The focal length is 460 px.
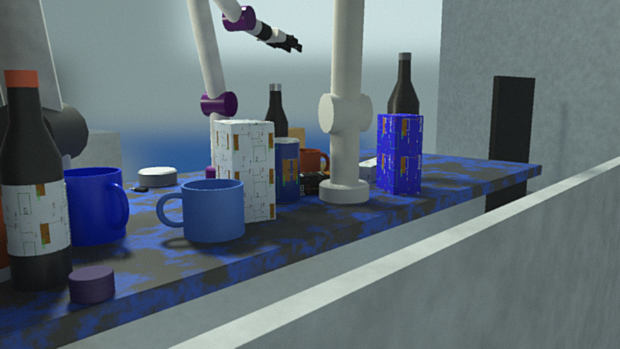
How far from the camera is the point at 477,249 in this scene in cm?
36.1

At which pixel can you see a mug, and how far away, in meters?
(208, 210), 0.640 meters

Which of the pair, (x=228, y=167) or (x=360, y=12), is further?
(x=360, y=12)

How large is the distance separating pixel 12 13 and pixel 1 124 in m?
0.163

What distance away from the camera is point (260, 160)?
29.11 inches

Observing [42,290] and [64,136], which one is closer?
[42,290]

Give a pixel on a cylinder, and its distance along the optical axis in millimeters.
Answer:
(91, 284), 456 millimeters

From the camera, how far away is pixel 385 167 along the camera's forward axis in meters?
0.979

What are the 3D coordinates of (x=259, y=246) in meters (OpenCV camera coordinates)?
(-0.069, 0.099, 0.630)

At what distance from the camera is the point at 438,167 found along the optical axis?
51.02 inches

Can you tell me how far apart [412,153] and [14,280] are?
2.330ft

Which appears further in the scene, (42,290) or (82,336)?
(42,290)

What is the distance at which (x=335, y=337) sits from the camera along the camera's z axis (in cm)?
24.3

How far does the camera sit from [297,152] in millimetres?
867

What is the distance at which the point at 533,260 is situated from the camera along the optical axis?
461mm

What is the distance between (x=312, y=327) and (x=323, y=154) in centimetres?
85.2

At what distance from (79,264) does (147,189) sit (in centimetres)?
42.9

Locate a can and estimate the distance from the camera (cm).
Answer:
(158,177), 102.2 cm

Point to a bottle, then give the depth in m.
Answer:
(32, 192), 0.472 m

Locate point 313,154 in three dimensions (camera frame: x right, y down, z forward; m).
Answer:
(0.007, -0.043, 1.011)

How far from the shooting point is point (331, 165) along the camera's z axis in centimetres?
88.8
